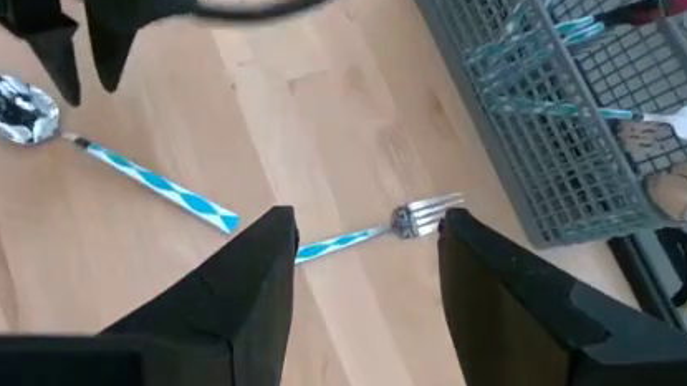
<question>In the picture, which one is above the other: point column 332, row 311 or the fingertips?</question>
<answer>The fingertips</answer>
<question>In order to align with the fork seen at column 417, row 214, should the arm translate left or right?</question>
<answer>Right</answer>
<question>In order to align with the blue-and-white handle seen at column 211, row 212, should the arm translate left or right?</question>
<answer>Left</answer>
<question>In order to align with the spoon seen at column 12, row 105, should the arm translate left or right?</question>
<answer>Left</answer>
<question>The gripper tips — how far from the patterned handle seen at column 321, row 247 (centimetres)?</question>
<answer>31.5 centimetres</answer>
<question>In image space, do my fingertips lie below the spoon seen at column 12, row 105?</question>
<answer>Yes</answer>
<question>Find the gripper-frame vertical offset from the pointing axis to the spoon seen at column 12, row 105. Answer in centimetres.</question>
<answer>Down: 5.6 centimetres</answer>
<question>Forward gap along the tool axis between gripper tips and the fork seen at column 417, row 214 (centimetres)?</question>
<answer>30.6 centimetres</answer>
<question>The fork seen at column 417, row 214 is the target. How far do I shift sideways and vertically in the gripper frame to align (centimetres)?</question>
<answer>Right: 7.6 centimetres, down: 16.9 centimetres</answer>
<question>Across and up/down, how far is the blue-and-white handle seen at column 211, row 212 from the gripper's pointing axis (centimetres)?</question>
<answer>Left: 8.8 centimetres, down: 13.6 centimetres</answer>
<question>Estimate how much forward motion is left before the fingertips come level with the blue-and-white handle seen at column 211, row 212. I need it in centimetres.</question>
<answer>24.9 centimetres</answer>
